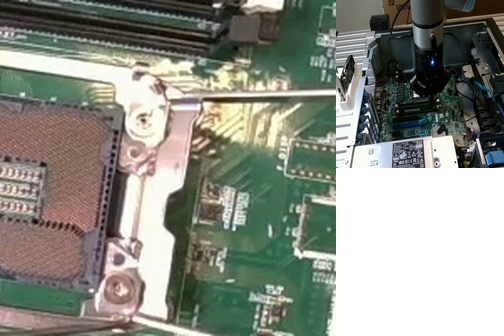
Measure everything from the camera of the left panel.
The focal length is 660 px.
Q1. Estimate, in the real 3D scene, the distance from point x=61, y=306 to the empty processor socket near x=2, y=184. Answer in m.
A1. 0.038 meters

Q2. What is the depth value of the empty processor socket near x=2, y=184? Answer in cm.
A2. 18.0 centimeters

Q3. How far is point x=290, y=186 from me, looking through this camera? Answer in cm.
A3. 19.8 centimeters

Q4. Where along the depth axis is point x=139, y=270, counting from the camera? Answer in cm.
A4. 18.0 centimeters

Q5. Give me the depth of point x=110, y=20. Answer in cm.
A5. 18.9 centimeters

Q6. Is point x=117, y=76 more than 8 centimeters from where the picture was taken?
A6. yes

